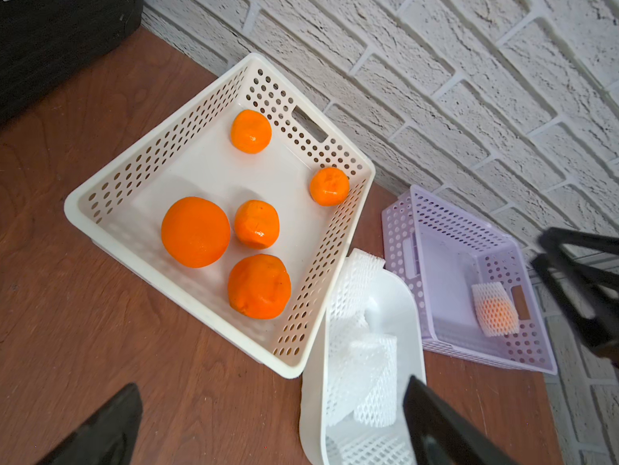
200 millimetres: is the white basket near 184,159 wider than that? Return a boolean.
true
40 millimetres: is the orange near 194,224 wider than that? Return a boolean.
true
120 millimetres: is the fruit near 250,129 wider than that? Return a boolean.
false
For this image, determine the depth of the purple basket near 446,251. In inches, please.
roughly 23.2 inches
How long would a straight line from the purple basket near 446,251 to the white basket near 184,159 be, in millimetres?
roughly 562 millimetres
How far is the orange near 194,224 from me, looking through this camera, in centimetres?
roughly 28.9 centimetres
